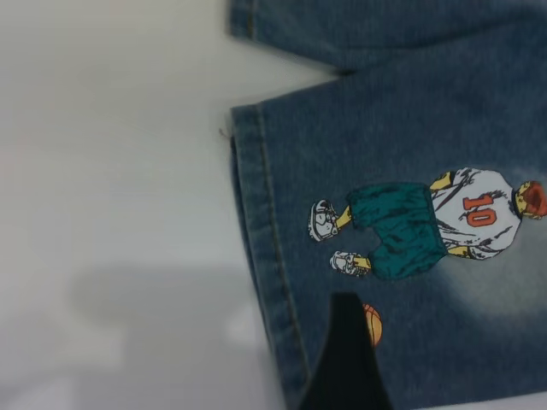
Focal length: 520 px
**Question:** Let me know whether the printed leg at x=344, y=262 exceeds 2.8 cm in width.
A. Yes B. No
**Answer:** B

